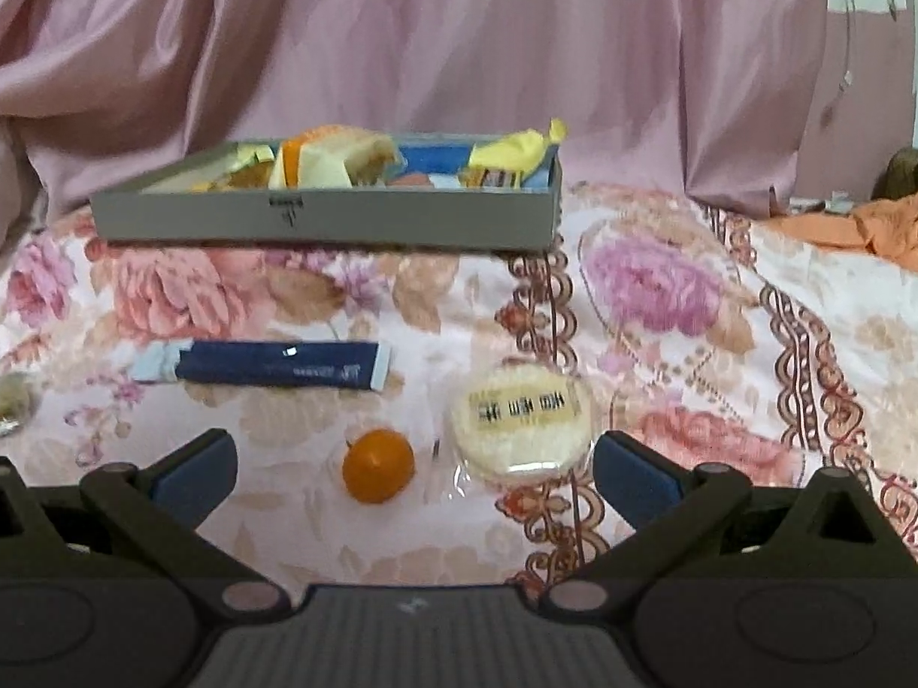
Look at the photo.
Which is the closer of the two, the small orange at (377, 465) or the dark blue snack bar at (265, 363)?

The small orange, I think.

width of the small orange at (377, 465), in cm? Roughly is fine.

4 centimetres or so.

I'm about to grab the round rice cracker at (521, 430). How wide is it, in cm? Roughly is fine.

Roughly 7 centimetres.

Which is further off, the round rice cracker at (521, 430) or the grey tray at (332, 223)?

The farther one is the grey tray.

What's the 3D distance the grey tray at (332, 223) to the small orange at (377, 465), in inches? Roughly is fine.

Estimated: 6 inches.

